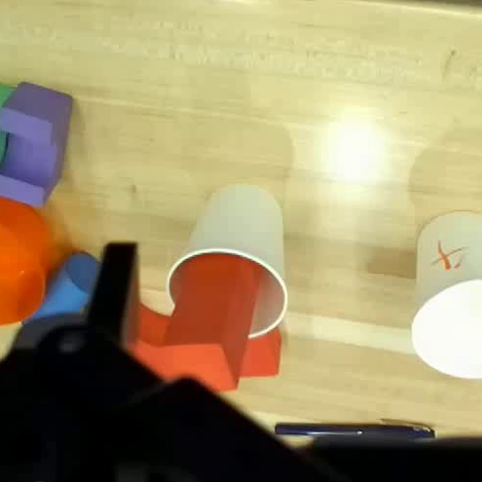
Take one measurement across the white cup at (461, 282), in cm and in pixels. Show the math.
Physical size ≈ 11.0 cm
Opposite edges: (450, 214), (478, 378)
Size in the image = √((478 - 450)² + (378 - 214)²) = 166 px
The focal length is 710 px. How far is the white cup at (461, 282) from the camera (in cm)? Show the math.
Distance from the camera = focal length · physical size / size in the image = 710 · 11.0 / 166 = 47.0 cm
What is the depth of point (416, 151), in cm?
47.7
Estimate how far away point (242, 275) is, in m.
0.440
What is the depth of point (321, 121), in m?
0.477
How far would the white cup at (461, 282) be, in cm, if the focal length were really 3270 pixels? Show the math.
Distance from the camera = focal length · physical size / size in the image = 3270 · 11.0 / 166 = 216.7 cm
